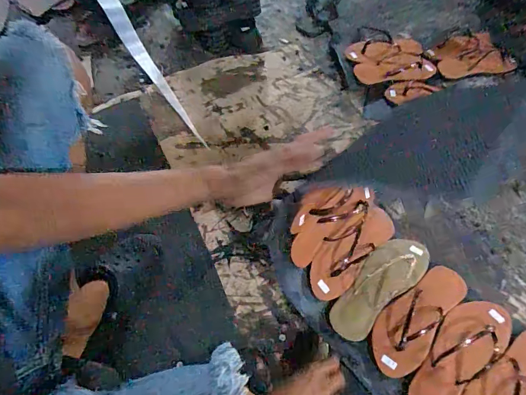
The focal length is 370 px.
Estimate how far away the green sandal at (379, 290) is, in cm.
68.4
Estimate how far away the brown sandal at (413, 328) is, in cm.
64.8
